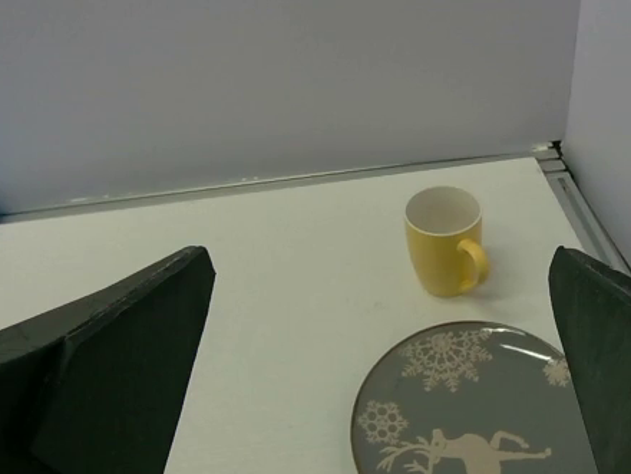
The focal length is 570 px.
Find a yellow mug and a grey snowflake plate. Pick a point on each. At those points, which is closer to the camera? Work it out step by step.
Yellow mug: at (443, 217), depth ~ 61.2 cm
Grey snowflake plate: at (469, 433), depth ~ 48.2 cm
Depths: 48.2 < 61.2
Closer: grey snowflake plate
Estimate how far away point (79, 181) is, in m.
0.809
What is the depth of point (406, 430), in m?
0.486
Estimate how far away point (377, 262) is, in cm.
66.2
